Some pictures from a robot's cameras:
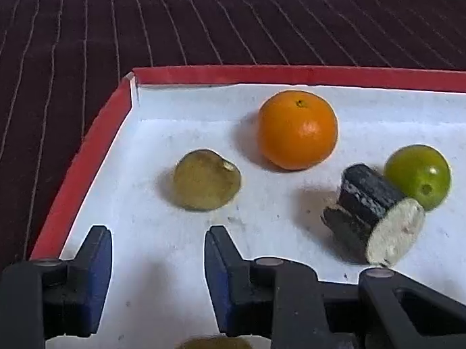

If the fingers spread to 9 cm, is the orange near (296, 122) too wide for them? no
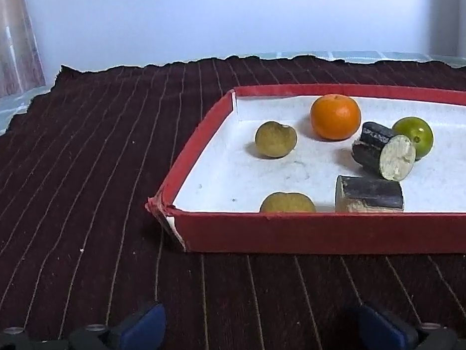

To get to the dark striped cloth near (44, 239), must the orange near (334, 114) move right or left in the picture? left
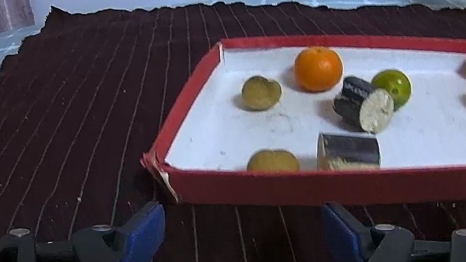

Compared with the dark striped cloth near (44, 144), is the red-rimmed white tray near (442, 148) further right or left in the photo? right
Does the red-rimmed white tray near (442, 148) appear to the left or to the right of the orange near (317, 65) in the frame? right
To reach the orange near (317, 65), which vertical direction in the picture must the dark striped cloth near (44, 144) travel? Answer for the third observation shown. up
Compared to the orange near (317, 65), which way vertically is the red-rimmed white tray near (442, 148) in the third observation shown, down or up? down
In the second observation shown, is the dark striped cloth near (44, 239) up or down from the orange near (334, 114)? down
